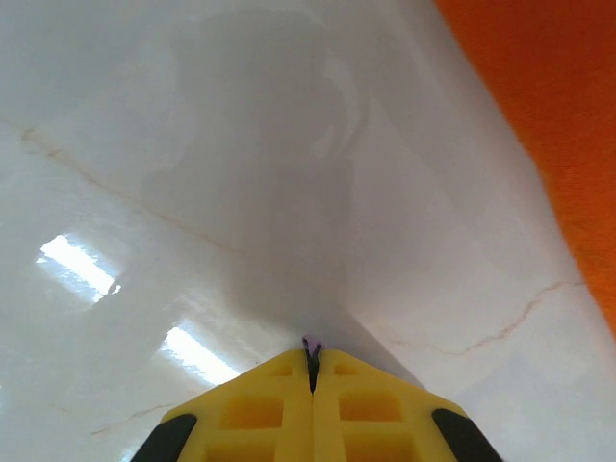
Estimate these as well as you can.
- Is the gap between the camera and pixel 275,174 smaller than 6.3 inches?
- Yes
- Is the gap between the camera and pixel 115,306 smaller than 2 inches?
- No
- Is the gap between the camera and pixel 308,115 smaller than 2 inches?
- No
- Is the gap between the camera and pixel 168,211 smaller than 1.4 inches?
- No
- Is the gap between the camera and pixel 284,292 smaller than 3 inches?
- No
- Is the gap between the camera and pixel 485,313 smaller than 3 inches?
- No
